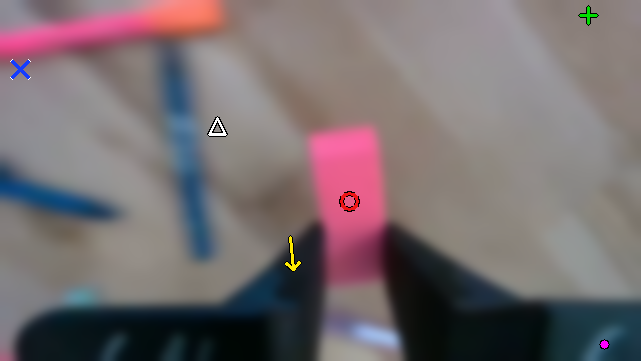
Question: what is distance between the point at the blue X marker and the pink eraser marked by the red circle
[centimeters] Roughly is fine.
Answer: about 15cm

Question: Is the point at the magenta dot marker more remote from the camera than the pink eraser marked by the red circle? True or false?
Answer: false

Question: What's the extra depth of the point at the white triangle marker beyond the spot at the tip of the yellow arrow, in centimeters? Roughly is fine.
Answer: about 6cm

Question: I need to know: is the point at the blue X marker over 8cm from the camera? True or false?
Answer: true

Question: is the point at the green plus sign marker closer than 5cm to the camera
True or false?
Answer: false

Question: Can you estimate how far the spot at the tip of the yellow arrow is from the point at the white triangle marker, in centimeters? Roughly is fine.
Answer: about 8cm

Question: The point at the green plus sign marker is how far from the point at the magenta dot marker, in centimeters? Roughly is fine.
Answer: about 13cm

